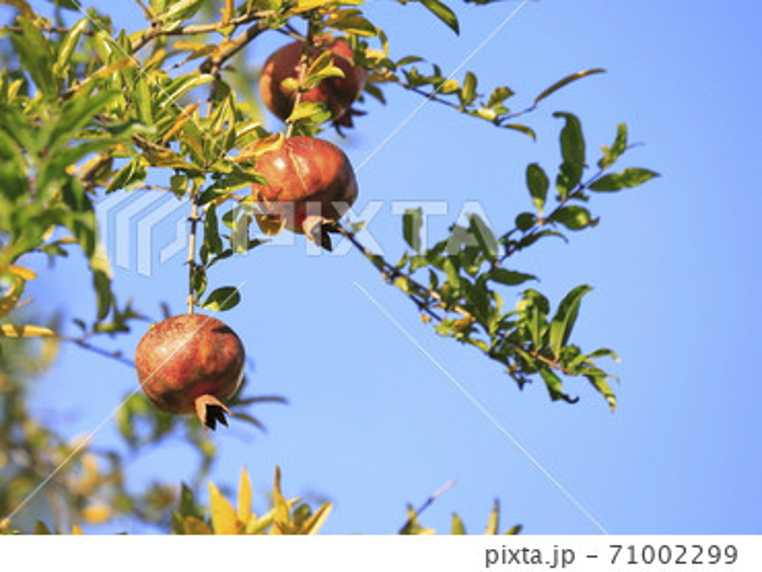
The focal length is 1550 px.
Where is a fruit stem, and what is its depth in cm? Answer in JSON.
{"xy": [303, 73], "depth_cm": 118.4}
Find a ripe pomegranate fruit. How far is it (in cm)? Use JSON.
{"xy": [190, 367], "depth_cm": 110.8}
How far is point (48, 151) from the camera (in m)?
0.902
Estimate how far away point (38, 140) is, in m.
0.894
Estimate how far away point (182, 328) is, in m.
1.116
